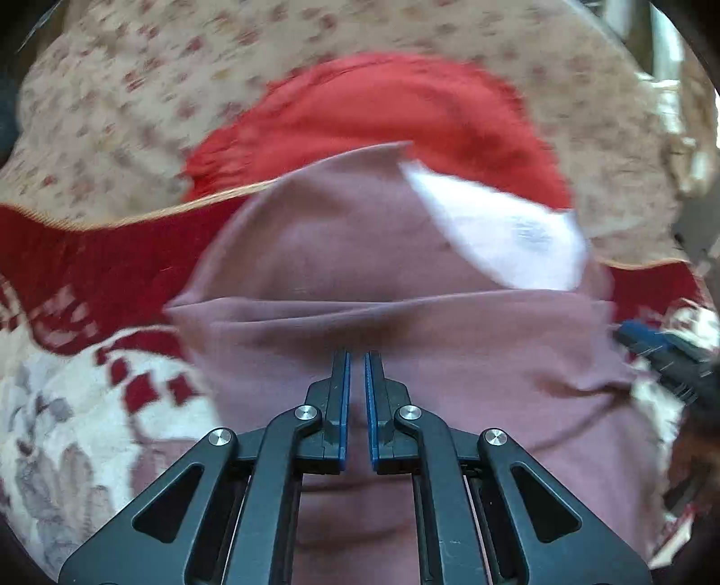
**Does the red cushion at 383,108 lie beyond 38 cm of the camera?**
No.

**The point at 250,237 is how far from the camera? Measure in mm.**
It's roughly 144 mm from the lens.

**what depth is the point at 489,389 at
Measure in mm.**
Around 143 mm.

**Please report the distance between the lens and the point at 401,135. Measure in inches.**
Maybe 6.5 in.

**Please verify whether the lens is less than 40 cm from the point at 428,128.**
Yes.

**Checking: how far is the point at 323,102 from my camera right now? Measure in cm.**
Somewhere near 16.5 cm.

